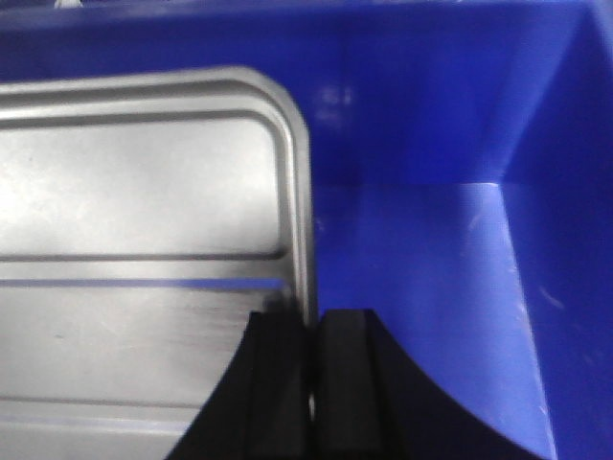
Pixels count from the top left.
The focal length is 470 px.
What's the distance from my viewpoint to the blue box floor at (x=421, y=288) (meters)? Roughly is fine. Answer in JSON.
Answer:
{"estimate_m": 0.35}
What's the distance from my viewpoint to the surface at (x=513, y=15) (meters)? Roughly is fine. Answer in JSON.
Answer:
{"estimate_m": 0.25}
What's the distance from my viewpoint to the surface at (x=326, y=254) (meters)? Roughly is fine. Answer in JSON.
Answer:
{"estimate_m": 0.36}
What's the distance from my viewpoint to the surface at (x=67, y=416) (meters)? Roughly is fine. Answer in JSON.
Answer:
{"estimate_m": 0.15}
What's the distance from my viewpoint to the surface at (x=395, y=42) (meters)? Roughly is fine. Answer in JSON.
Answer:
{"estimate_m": 0.26}
